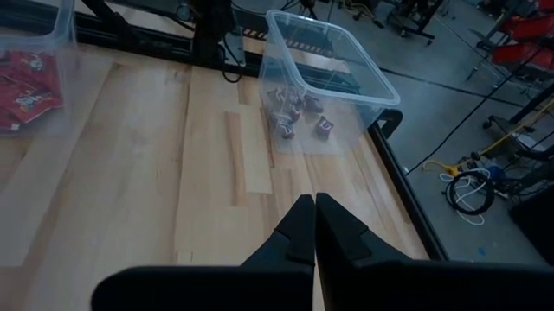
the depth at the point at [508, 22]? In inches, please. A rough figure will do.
Approx. 151 inches.
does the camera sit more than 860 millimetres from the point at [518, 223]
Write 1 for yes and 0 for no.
1
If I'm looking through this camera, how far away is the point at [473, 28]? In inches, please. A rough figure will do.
Approx. 187 inches.
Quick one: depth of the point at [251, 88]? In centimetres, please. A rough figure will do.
Approx. 60 centimetres.
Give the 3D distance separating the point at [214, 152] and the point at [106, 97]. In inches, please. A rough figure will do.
Approx. 8 inches.
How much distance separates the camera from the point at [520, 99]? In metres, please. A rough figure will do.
Approx. 3.68 metres.
